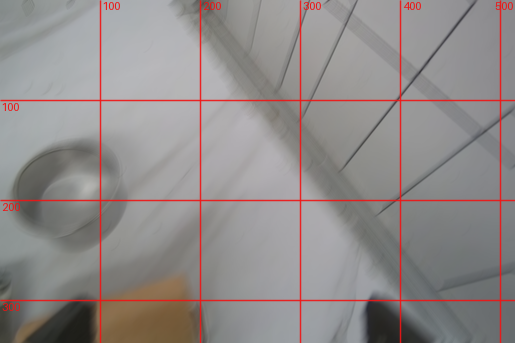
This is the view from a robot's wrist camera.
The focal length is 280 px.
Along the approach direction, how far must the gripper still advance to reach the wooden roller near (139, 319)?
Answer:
approximately 3.6 centimetres
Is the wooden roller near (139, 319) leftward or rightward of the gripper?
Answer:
left
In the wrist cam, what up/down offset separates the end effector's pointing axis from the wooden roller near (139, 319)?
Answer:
down: 5.5 centimetres
